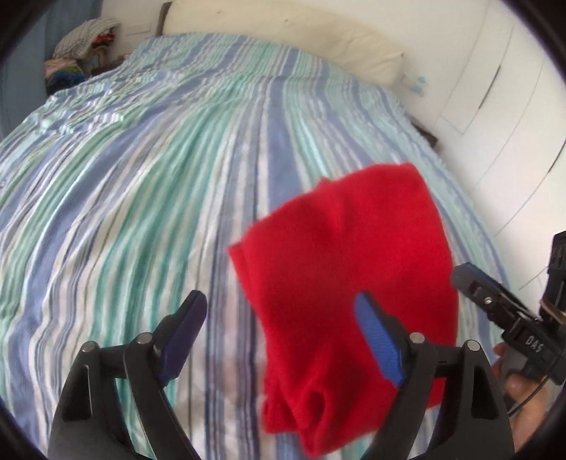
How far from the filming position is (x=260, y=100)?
56.6 centimetres

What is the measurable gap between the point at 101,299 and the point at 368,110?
108.2cm

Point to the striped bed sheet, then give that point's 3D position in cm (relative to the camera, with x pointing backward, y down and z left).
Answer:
[142, 198], at (-23.1, -4.5, 17.4)

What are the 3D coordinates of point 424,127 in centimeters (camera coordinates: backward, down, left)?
(-126.2, -82.7, -111.6)

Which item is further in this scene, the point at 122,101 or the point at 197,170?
the point at 122,101

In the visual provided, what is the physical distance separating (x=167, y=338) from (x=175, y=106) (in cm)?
53.1

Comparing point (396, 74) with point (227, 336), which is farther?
point (396, 74)

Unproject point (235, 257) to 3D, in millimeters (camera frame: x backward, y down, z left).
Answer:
(-200, 21, 42)

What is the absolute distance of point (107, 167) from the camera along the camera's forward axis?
9.63 inches

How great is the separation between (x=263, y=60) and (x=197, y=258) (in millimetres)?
1103

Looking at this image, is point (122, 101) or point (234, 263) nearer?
point (234, 263)

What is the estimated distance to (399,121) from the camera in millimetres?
859

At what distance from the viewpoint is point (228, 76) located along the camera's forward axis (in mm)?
677

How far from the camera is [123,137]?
29.8cm

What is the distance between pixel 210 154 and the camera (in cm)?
31.8

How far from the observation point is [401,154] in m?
0.562

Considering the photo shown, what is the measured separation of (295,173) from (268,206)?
0.311ft

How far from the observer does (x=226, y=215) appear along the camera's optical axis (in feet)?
0.819

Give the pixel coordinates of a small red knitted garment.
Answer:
[350, 269]
